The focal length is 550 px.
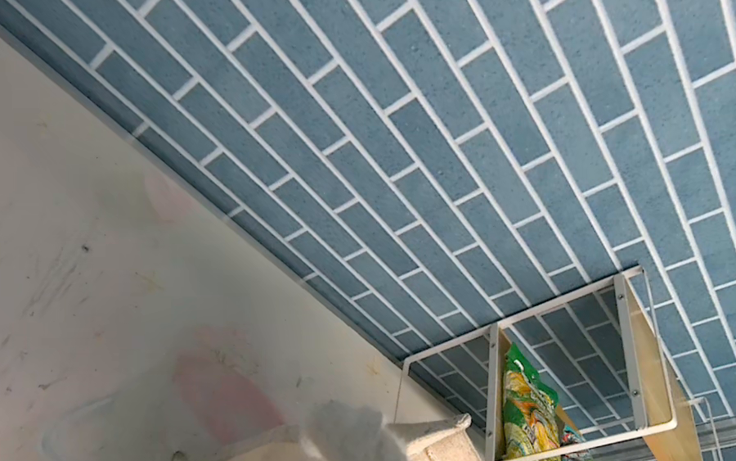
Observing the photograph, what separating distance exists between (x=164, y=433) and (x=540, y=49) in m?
0.453

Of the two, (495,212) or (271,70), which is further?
(495,212)

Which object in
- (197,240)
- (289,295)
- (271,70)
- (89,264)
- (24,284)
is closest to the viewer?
(24,284)

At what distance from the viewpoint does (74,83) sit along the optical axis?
589 millimetres

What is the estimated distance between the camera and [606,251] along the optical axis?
25.12 inches

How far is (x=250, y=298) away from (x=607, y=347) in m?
0.504

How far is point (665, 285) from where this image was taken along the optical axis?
0.665 metres

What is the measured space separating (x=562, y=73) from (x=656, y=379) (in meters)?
0.322

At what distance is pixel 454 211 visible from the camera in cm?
62.9

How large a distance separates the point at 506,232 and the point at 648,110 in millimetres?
190

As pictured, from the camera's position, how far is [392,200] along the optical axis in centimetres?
63.1

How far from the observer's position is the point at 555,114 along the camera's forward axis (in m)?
0.533

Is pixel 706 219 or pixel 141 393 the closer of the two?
pixel 141 393

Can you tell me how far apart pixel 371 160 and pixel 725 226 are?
1.311 ft

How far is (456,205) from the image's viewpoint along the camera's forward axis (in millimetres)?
624

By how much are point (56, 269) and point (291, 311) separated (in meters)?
0.263

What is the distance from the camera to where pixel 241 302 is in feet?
2.022

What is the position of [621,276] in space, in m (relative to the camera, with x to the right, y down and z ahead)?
(0.308, 0.055, 0.642)

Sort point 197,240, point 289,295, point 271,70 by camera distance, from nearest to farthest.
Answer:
point 271,70 → point 197,240 → point 289,295

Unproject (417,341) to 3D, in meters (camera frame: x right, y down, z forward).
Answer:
(0.075, 0.158, 0.800)

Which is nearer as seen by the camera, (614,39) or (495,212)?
(614,39)

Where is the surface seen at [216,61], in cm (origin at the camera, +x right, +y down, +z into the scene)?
(-13.6, -13.8, 55.2)

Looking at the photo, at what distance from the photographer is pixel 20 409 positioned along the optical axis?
1.340ft
